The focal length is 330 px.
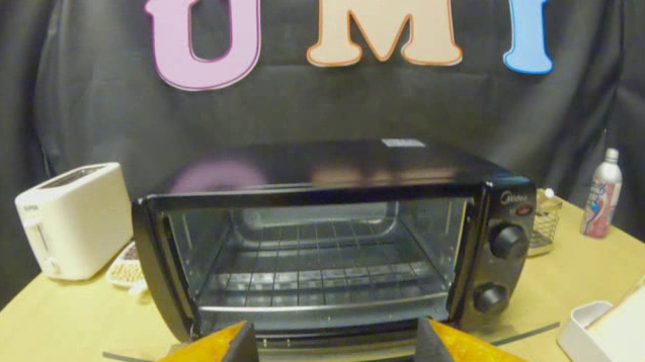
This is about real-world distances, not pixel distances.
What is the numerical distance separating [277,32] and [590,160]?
954mm

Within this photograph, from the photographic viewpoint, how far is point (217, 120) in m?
0.691

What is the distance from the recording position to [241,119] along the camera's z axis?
0.692 metres

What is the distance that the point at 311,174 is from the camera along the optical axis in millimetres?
267

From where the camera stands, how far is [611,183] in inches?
18.09

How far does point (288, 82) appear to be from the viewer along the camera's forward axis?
668 mm

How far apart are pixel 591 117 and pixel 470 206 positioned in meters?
0.846

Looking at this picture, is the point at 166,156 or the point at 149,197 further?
the point at 166,156

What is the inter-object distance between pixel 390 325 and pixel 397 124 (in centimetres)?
52.8

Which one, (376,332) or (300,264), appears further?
(300,264)

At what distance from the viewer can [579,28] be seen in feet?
2.052

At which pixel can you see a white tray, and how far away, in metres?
[578,336], 0.225 metres

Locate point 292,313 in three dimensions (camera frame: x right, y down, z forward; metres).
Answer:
(-0.032, 0.154, 0.310)

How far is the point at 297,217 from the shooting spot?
0.491m

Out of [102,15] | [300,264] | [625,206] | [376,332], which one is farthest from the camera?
[625,206]

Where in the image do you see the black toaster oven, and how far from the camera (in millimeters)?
(337, 245), 446 millimeters

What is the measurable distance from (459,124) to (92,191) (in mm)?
755

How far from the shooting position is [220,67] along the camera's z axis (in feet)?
2.138

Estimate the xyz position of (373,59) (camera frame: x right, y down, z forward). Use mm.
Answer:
(103, -298, 656)
